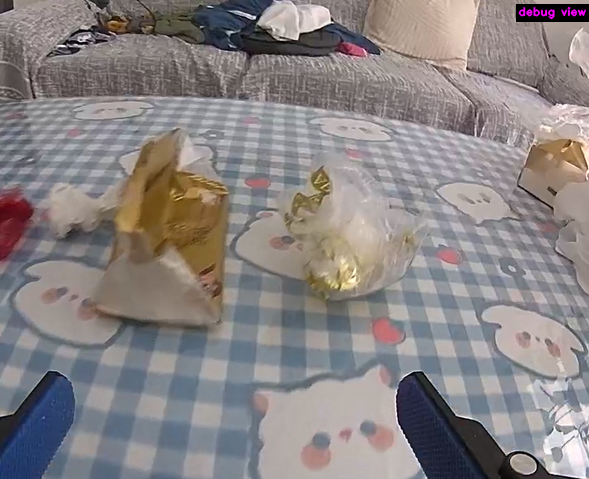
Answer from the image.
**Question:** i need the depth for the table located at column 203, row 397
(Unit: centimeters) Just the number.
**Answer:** 20.1

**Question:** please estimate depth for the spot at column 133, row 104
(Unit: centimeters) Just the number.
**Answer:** 52.8

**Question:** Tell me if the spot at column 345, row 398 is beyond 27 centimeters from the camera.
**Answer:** No

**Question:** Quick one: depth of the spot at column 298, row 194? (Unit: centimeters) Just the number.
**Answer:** 26.0

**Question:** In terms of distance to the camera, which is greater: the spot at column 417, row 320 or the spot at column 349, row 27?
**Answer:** spot at column 349, row 27

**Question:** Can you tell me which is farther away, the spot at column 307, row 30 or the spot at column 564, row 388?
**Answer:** spot at column 307, row 30

